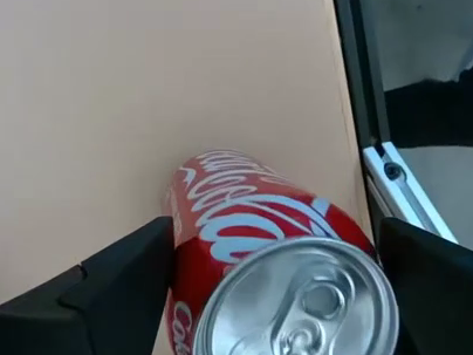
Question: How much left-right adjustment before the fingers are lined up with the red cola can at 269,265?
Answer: Left by 4 mm.

